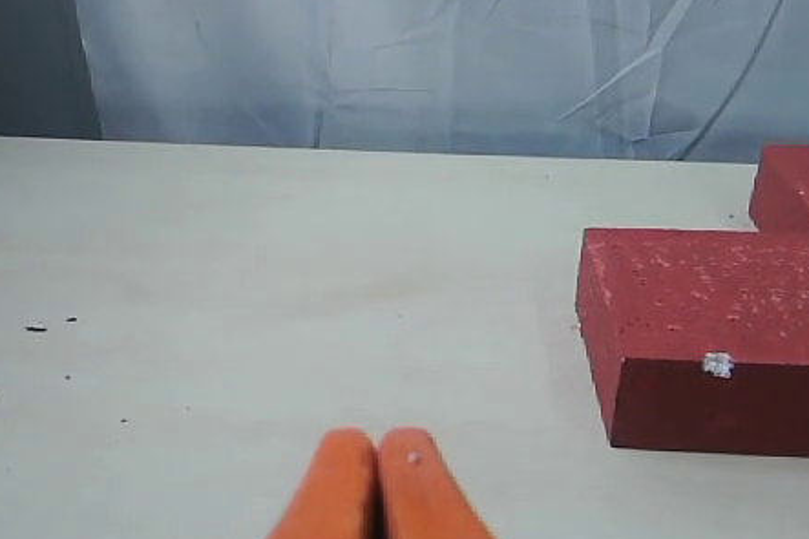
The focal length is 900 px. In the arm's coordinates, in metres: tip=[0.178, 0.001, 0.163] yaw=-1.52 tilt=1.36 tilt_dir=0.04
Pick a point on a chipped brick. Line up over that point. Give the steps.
Chipped brick: at (773, 318)
Where the gripper would land: below the picture
Offset right in the picture ≈ 0.186 m
Offset up in the picture ≈ 0.242 m
Picture right, in the arm's axes = (cos(yaw), sin(yaw)) = (cos(-1.52), sin(-1.52)) = (0.051, -0.999)
Picture up, in the arm's axes = (-sin(yaw), cos(yaw)) = (0.999, 0.051)
Move = offset right * picture right + offset up * picture up = 0.186 * (0.051, -0.999) + 0.242 * (0.999, 0.051) = (0.251, -0.173) m
Goal = tip + move = (0.178, 0.001) + (0.251, -0.173) = (0.429, -0.172) m
Length of the move = sqrt(0.251^2 + (-0.173)^2) = 0.305 m
Already lined up (within 0.02 m)? 0.305 >= 0.02, so no
